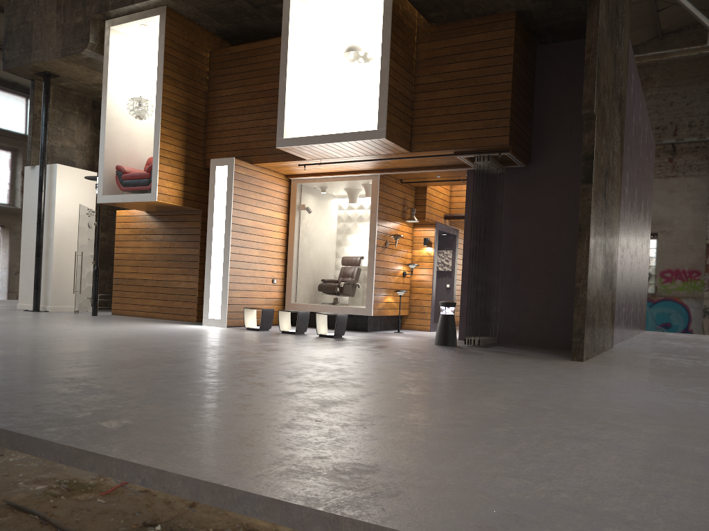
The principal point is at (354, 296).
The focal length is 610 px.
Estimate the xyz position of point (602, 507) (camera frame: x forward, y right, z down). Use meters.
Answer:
(2.32, 0.94, 0.80)

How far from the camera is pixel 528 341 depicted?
10.3 m

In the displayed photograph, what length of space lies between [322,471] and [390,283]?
9.74 metres

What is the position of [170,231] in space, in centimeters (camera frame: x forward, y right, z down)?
(1246, -374, -132)

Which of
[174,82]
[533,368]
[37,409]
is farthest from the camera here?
[174,82]

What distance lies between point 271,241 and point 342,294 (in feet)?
6.19

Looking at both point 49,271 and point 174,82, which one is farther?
point 49,271

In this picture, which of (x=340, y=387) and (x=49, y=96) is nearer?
(x=340, y=387)

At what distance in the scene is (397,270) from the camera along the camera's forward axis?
1254 centimetres

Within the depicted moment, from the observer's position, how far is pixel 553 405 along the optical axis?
4531 millimetres

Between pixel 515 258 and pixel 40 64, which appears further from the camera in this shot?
pixel 40 64

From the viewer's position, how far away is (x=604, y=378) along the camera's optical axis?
249 inches

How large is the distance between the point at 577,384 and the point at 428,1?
614cm

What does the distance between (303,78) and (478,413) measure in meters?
7.96

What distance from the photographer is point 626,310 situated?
13398 millimetres

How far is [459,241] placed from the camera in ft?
51.5

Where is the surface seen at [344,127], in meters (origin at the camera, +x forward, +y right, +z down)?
(11.43, -0.19, -3.15)

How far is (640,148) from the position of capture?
47.6ft

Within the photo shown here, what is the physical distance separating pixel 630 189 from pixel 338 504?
40.9 ft

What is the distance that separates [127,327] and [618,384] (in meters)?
7.46

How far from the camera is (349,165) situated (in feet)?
36.7

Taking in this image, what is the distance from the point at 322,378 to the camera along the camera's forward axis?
17.5 feet

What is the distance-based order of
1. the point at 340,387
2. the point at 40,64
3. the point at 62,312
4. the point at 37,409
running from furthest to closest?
the point at 62,312 → the point at 40,64 → the point at 340,387 → the point at 37,409
